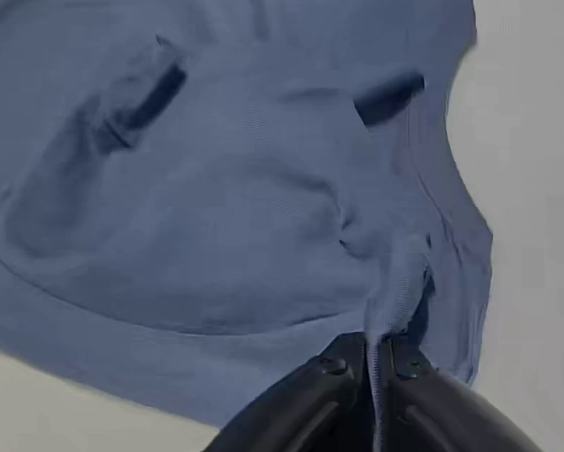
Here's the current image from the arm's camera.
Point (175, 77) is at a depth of 23.1 cm.
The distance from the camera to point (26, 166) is 20.9 cm.
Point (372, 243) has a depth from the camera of 15.9 cm.
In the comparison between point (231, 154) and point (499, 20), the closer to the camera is point (231, 154).
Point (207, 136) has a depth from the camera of 20.2 cm.
